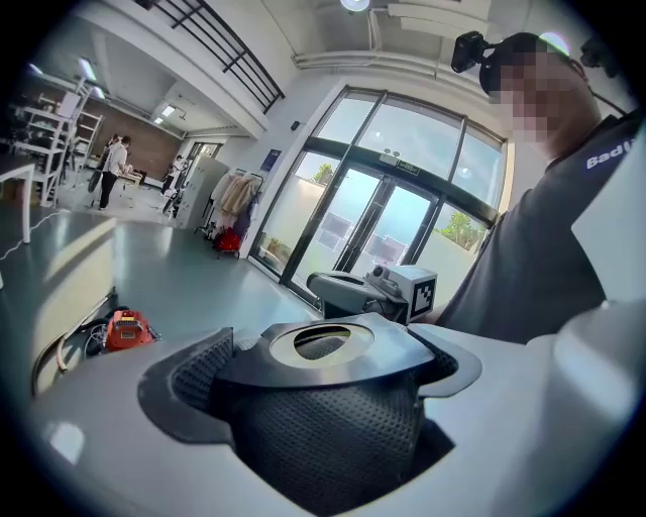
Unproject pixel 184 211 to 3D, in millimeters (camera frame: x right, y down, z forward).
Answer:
(-3112, -1049, 2695)

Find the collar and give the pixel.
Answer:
(332, 341)

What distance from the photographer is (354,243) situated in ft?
7.317

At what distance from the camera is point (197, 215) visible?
2691 mm

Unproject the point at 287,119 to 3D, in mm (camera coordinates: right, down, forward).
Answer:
(-680, -2749, 2382)

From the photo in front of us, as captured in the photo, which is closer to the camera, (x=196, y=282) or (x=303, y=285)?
(x=196, y=282)

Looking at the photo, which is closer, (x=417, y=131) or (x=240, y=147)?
(x=417, y=131)

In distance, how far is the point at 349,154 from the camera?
7.349ft

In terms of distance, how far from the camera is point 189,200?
264.8cm

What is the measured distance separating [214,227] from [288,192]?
1.477m

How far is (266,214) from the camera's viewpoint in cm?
275.0

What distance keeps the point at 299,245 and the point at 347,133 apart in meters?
2.211

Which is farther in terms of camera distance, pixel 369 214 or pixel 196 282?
pixel 369 214

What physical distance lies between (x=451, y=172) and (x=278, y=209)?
2991 millimetres

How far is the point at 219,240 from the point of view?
7.533 ft

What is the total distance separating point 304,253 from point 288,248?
333 millimetres

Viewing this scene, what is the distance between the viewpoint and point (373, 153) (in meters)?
2.103

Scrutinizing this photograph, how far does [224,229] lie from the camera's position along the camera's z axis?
2301 mm
